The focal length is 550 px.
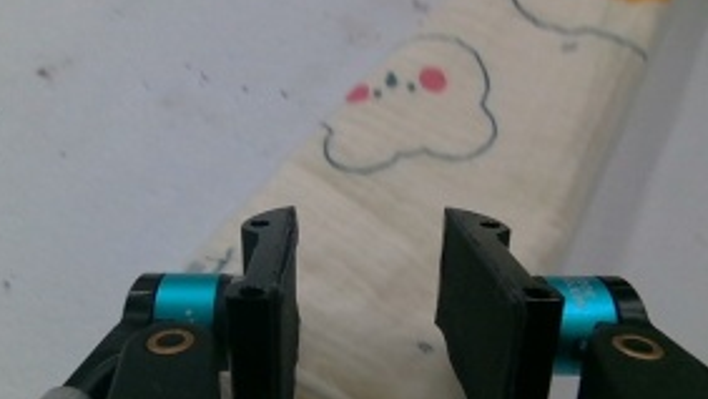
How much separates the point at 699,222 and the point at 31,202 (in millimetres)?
195

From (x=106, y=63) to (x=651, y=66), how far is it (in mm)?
199

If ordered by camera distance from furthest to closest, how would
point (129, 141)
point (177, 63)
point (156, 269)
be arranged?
point (177, 63) → point (129, 141) → point (156, 269)

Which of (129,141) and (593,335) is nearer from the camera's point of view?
(593,335)

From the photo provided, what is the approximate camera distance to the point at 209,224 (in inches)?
6.02

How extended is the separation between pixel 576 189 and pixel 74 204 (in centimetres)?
14.7

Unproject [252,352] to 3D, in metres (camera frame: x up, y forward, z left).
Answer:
(-0.020, 0.069, 0.013)

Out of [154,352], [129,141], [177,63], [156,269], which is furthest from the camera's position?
[177,63]

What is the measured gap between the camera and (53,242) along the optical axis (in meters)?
0.146

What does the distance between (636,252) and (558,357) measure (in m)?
0.092

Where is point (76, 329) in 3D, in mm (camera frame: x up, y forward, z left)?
(-33, 130, 70)

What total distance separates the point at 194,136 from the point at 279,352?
0.389ft

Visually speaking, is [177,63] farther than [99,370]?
Yes

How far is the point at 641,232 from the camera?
16.0 centimetres

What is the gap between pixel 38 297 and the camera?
135 mm

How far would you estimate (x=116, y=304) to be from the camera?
0.444 feet

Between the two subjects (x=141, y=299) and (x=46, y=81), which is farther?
(x=46, y=81)

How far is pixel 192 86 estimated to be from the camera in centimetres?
18.9

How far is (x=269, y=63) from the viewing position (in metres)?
0.199

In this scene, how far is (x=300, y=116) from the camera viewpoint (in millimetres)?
183

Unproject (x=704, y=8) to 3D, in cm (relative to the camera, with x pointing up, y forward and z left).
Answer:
(7.7, 23.5, -14.1)

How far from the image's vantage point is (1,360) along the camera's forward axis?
0.124m

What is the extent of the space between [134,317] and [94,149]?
111 millimetres
